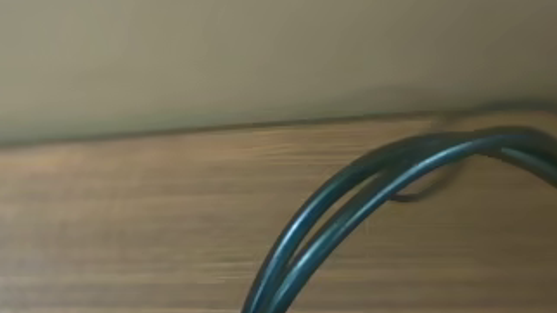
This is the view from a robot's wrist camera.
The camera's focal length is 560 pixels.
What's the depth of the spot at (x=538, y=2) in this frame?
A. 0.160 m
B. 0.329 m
B
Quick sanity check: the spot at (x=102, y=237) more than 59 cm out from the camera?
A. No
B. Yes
A
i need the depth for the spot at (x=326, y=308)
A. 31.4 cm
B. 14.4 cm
A
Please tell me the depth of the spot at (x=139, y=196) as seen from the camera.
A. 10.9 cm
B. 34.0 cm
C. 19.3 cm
B
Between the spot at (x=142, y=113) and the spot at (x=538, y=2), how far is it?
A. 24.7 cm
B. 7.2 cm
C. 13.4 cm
A
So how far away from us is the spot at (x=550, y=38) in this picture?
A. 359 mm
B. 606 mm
A
